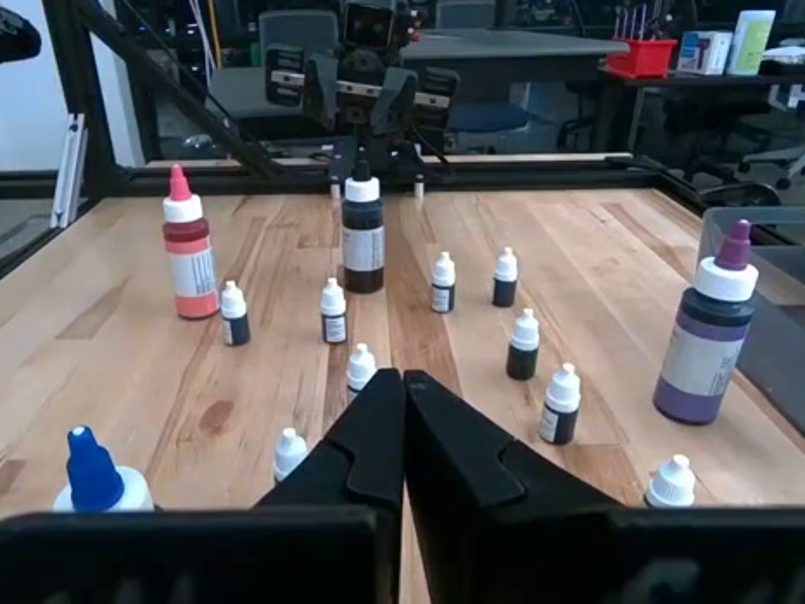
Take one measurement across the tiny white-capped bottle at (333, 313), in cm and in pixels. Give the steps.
True size ≈ 4.7 cm
Endpoints: (333, 278), (333, 342)
Apparent size = 342 - 278 = 64 px
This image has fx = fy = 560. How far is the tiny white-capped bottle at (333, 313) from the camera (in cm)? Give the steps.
Depth = focal length × true size / apparent size = 560 × 4.7 / 64 = 41.1 cm
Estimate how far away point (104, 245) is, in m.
0.59
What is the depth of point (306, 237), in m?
0.60
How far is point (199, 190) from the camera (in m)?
0.73
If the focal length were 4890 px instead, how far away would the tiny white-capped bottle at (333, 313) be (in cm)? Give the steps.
Depth = focal length × true size / apparent size = 4890 × 4.7 / 64 = 359.1 cm
